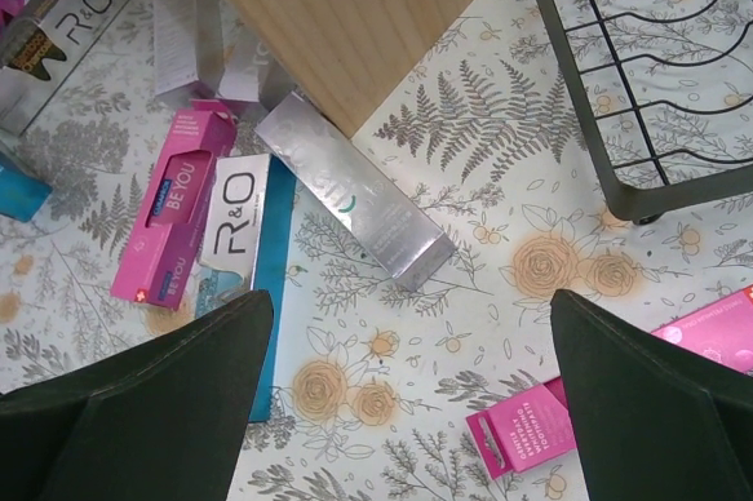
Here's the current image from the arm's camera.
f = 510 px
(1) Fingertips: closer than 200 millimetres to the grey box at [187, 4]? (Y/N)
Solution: N
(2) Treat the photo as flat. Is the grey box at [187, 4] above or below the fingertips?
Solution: above
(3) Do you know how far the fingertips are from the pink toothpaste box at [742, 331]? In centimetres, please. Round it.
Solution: 20
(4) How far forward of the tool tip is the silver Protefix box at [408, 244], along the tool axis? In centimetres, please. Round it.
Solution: 12
